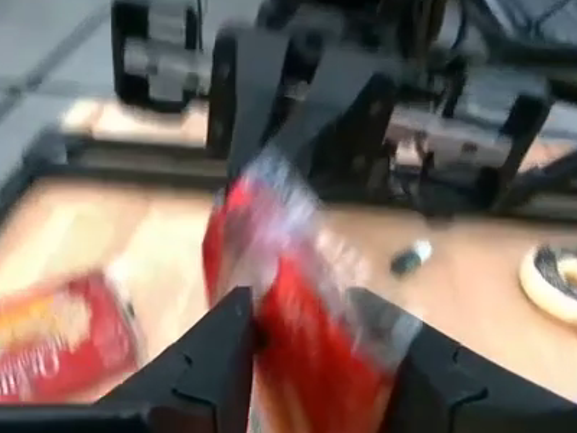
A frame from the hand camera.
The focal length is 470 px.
Prompt: Suppose a bug flipped the camera feed horizontally. Would the red popcorn packet at column 26, row 351 then show up to the left or right of the snack packet at column 333, row 344?
Response: right

Prompt: Suppose scene points in front of the lens get negative z values. Which object's z is the minimum of the two, the snack packet at column 333, row 344 or the red popcorn packet at column 26, row 351?
Response: the red popcorn packet

Prompt: Pushing the red popcorn packet at column 26, row 351 in a straight line until it touches the snack packet at column 333, row 344: which way does the red popcorn packet at column 26, row 351 travel in the camera's view, left or right?
Response: right

